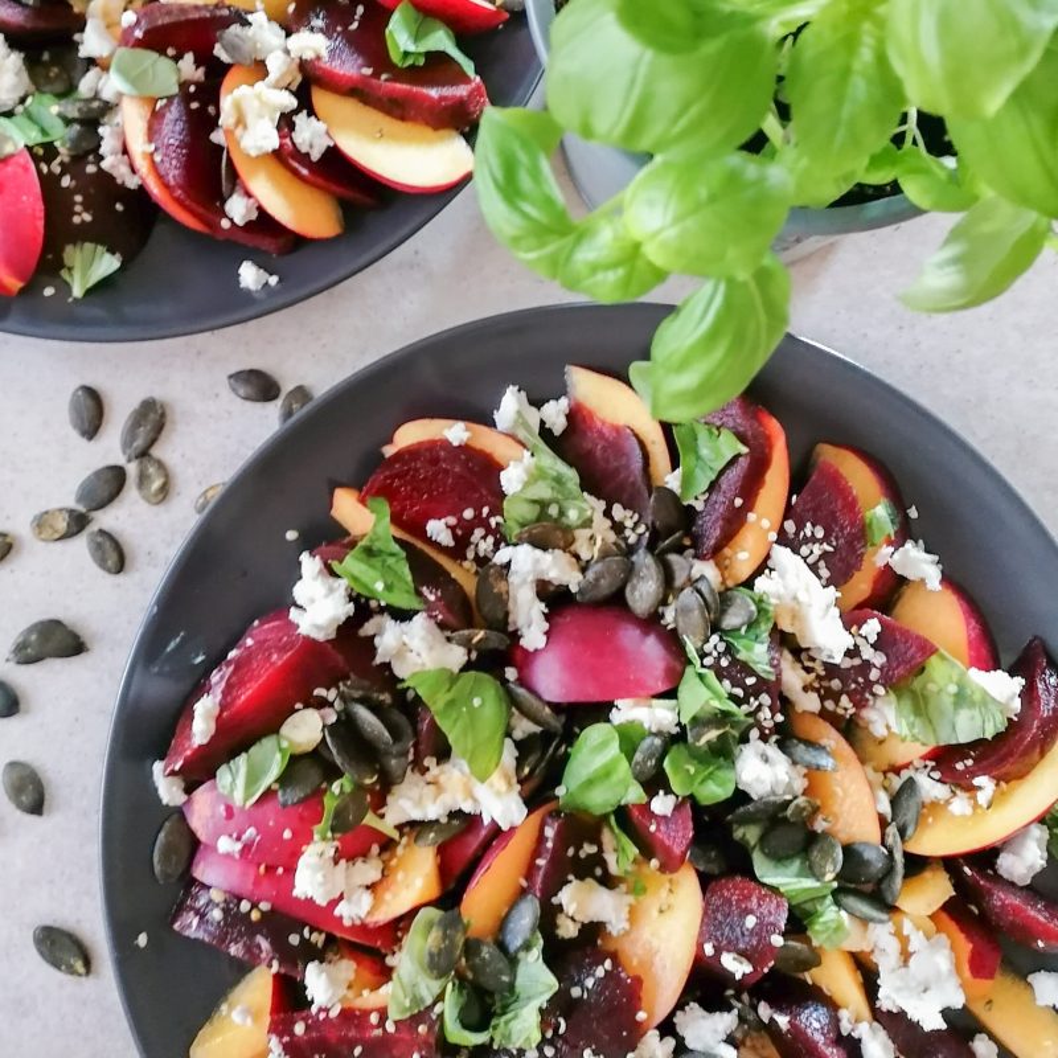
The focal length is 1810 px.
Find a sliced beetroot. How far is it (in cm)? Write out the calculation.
Pixel: (266, 689)
Edges: (165, 755), (356, 628)
Apparent size = √((356 − 165)² + (755 − 628)²) = 229 px
True size ≈ 5.5 cm
Distance = focal length × true size / apparent size = 1810 × 5.5 / 229 = 43.5 cm
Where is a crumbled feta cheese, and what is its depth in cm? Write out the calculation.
Pixel: (804, 605)
Edges: (769, 556), (841, 657)
Apparent size = √((841 − 769)² + (657 − 556)²) = 124 px
True size ≈ 3.0 cm
Distance = focal length × true size / apparent size = 1810 × 3.0 / 124 = 43.8 cm
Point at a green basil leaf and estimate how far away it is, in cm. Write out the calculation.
Pixel: (548, 213)
Edges: (479, 126), (628, 299)
Apparent size = √((628 − 479)² + (299 − 126)²) = 228 px
True size ≈ 4.1 cm
Distance = focal length × true size / apparent size = 1810 × 4.1 / 228 = 32.5 cm
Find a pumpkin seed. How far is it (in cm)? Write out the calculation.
Pixel: (45, 643)
Edges: (11, 650), (80, 636)
Apparent size = √((80 − 11)² + (650 − 636)²) = 70 px
True size ≈ 1.9 cm
Distance = focal length × true size / apparent size = 1810 × 1.9 / 70 = 49.1 cm
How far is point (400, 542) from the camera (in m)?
0.441
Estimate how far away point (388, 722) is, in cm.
43.8
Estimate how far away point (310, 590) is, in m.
0.434
